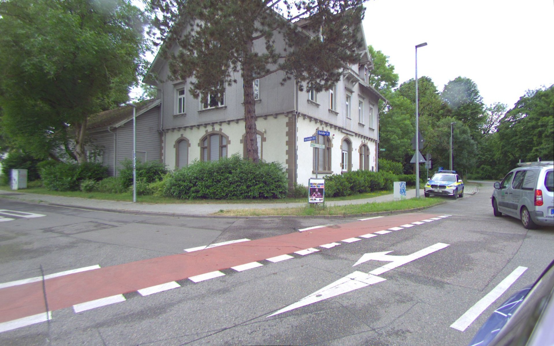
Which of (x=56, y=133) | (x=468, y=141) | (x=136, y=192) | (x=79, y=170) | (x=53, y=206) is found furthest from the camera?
(x=468, y=141)

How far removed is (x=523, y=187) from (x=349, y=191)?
896 centimetres

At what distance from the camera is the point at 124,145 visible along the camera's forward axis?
70.9 ft

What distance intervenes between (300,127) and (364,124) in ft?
36.3

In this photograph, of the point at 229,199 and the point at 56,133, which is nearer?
the point at 229,199

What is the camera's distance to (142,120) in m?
22.7

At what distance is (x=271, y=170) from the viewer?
46.4 ft

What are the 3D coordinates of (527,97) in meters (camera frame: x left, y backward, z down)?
(-64.42, -72.69, -17.78)

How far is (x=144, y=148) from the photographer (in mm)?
22837

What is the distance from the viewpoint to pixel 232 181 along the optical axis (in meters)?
13.4

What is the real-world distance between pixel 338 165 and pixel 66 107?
19.3m

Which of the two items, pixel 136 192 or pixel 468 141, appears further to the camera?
pixel 468 141

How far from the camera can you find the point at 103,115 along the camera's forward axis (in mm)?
27616

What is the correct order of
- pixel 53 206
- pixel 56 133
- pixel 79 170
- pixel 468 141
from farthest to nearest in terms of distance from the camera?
pixel 468 141, pixel 56 133, pixel 79 170, pixel 53 206

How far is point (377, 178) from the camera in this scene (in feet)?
66.1

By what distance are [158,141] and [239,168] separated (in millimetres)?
12884

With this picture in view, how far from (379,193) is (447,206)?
543cm

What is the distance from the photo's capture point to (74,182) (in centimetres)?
1925

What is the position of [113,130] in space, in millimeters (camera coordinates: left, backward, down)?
(11880, -21318, -2824)

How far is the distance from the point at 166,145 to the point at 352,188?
15.0m

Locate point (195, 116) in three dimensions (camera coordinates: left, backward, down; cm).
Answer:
(569, -2101, -378)

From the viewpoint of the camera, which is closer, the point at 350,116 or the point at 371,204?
the point at 371,204

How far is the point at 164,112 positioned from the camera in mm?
23215
